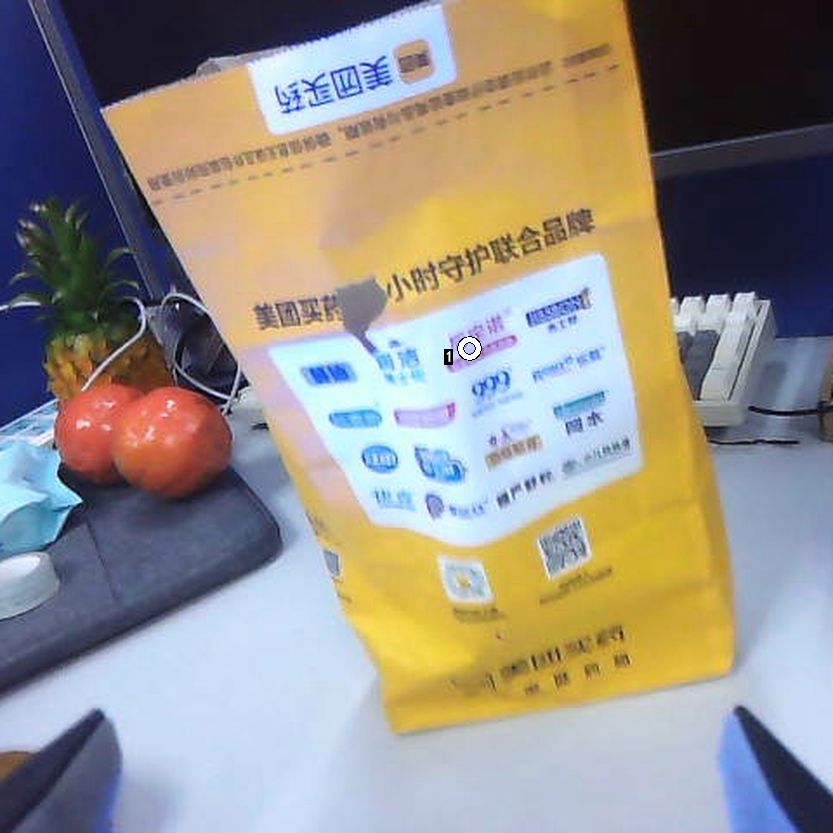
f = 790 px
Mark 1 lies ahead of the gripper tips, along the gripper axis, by 0.16 m.
